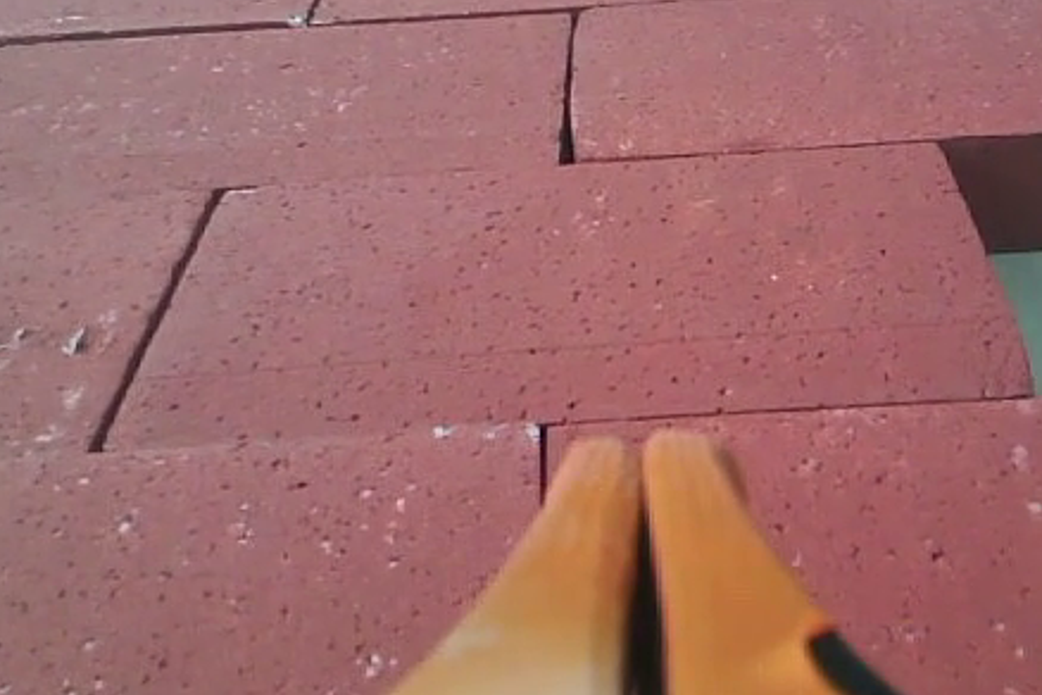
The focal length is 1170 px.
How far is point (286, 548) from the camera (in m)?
0.27
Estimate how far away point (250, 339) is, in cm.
32.7
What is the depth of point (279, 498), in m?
0.28
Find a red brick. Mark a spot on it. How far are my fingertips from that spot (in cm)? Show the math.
Where the fingertips would meet: pixel (648, 521), depth ≈ 12.0 cm
Red brick: pixel (738, 284), depth ≈ 33.2 cm
Ahead = object depth - fingertip depth = 33.2 - 12.0 = 21.2 cm
Right of the fingertips ≈ 2.5 cm
Down from the fingertips ≈ -1.1 cm
Straight-line distance = sqrt(ahead^2 + right^2 + down^2) = sqrt(21.2^2 + 2.5^2 + (-1.1)^2) = 21.4 cm
